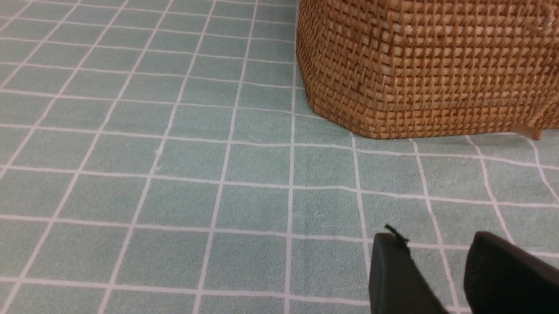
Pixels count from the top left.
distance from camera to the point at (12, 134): 286 millimetres
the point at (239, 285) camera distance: 218 millimetres
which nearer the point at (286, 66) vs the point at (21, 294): the point at (21, 294)
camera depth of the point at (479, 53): 267 millimetres
